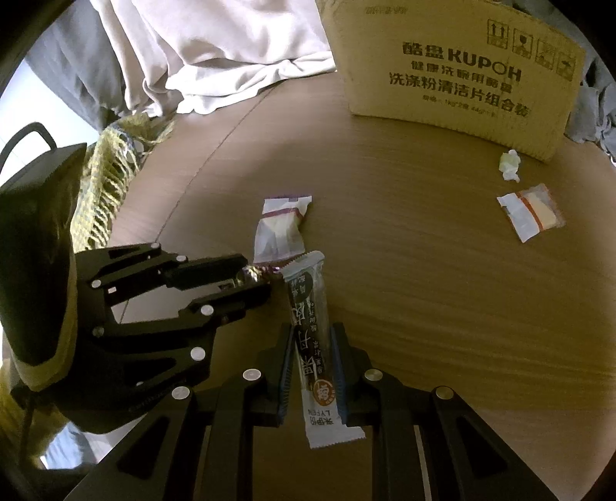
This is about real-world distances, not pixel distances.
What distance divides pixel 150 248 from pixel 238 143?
19.0 cm

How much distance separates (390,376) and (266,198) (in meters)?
0.176

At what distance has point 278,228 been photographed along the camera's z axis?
17.1 cm

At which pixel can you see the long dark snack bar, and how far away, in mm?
(313, 332), 114 mm

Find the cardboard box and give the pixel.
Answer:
(451, 66)

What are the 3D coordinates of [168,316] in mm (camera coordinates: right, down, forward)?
(-130, 47, 185)

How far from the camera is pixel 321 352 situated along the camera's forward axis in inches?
4.30

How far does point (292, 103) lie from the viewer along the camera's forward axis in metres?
0.272

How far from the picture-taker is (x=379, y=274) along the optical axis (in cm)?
14.8

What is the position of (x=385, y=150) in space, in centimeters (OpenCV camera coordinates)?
(6.7, -10.3, 19.0)

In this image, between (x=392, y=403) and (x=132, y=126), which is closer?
(x=392, y=403)

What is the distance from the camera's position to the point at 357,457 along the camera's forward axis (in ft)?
0.343

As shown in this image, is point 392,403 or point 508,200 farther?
point 508,200

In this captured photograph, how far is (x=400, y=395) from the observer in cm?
6.4

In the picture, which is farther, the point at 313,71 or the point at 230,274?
the point at 313,71

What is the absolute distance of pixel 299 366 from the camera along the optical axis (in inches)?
4.37

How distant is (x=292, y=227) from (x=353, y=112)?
0.520 feet

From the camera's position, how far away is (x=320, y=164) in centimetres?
20.3

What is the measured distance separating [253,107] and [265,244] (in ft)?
0.882
